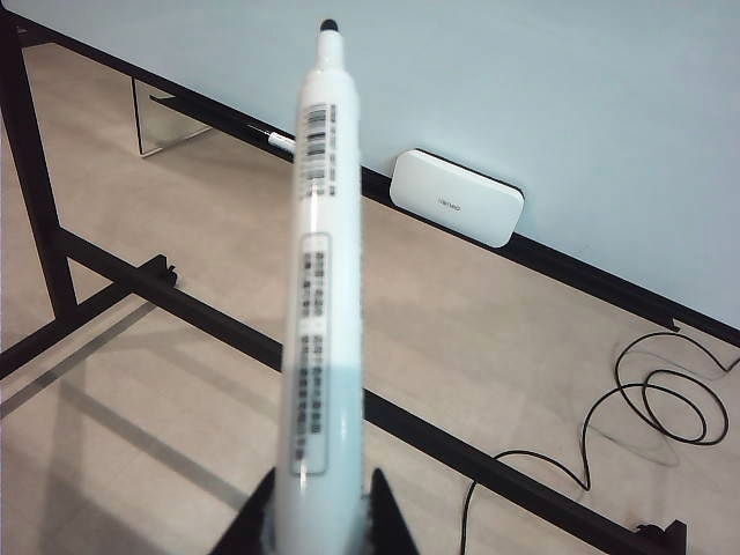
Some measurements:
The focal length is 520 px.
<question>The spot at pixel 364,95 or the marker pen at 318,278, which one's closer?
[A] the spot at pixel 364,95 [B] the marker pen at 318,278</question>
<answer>[B] the marker pen at 318,278</answer>
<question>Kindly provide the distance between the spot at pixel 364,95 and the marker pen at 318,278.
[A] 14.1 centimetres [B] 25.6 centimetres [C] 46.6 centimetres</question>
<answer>[C] 46.6 centimetres</answer>
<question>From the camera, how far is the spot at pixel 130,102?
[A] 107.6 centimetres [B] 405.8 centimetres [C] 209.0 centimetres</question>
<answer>[C] 209.0 centimetres</answer>
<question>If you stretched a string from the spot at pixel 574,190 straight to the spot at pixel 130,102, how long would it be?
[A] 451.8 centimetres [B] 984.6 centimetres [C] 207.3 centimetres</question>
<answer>[C] 207.3 centimetres</answer>
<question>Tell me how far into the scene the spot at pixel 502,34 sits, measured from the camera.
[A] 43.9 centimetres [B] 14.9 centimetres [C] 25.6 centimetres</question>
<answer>[A] 43.9 centimetres</answer>
